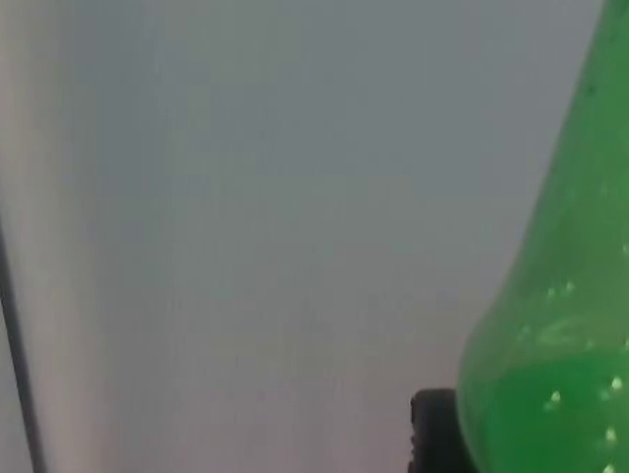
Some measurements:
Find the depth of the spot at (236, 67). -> ~20 cm.
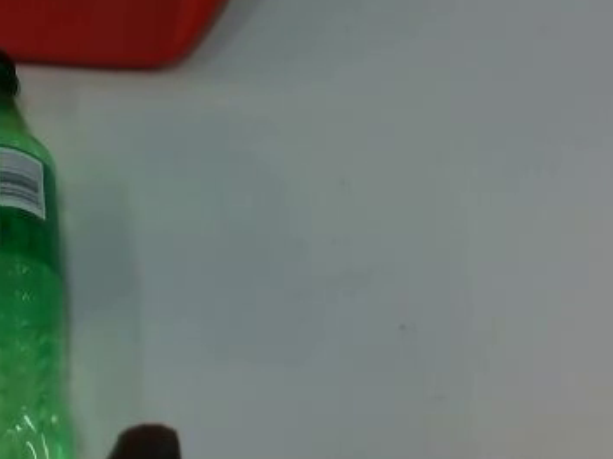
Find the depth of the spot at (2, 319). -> ~40 cm.
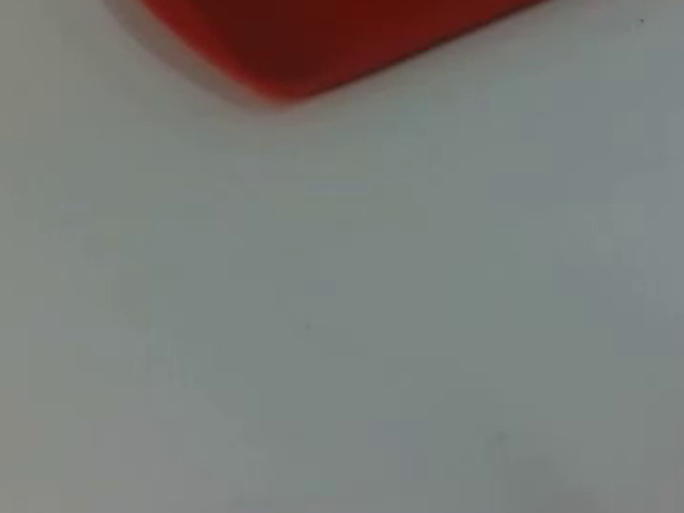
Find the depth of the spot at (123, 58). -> ~64 cm.
